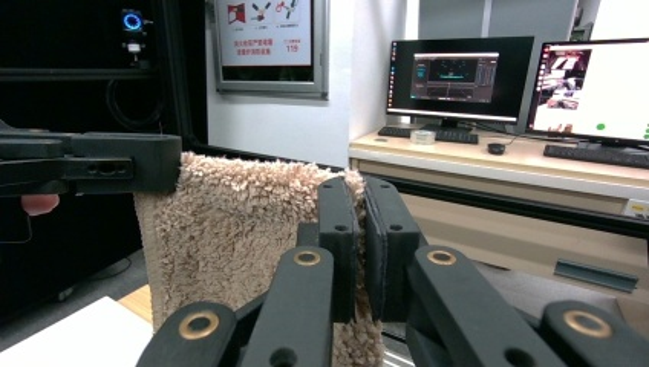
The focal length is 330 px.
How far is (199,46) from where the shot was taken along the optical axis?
4.518 feet

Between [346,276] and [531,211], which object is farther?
[531,211]

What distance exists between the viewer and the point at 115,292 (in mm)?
1628

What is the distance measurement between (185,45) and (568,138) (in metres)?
1.63

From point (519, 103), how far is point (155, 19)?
1.55 m

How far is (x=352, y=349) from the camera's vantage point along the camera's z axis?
0.277 feet

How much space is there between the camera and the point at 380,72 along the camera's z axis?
5.155 feet

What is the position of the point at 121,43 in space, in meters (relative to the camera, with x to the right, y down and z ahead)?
(-0.818, -0.566, 1.336)

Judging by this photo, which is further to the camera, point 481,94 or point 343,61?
point 481,94

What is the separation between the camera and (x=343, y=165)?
144.8 centimetres

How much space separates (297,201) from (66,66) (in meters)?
1.48

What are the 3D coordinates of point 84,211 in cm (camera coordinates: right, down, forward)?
(-110.0, 13.2, 152.1)

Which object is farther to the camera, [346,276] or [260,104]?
[260,104]

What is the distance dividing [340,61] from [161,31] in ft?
2.39

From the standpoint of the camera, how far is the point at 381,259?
3.11 inches

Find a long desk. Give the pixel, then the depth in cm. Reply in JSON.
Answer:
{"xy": [492, 162], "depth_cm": 117.1}

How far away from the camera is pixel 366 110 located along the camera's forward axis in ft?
4.95

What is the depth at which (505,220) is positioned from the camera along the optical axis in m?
1.23
